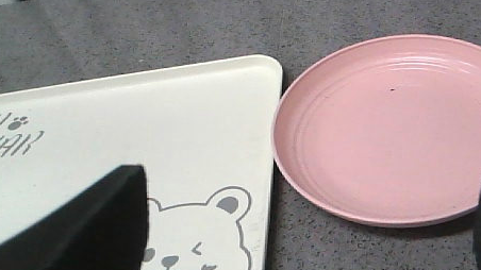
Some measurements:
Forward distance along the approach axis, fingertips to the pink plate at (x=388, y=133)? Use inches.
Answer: The pink plate at (x=388, y=133): 10.7 in.
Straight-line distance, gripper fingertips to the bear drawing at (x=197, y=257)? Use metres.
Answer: It measures 0.272 m.
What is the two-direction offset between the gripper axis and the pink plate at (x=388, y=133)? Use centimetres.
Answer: The in-plane displacement from the gripper axis to the pink plate at (x=388, y=133) amounts to 6.0 cm to the right and 12.3 cm down.
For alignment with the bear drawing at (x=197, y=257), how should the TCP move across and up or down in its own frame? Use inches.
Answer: Move the gripper 3.1 in to the left and 6.9 in down.
